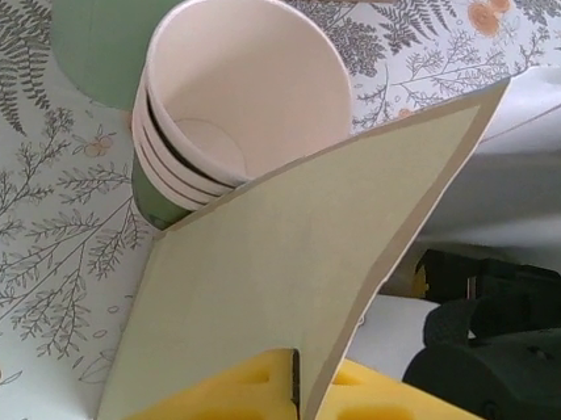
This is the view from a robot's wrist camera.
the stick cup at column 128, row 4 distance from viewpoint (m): 0.24
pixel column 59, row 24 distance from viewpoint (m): 0.30
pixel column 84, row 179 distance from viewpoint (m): 0.32
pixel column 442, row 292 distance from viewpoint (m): 0.25
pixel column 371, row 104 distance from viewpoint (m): 0.43
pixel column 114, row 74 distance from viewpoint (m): 0.31
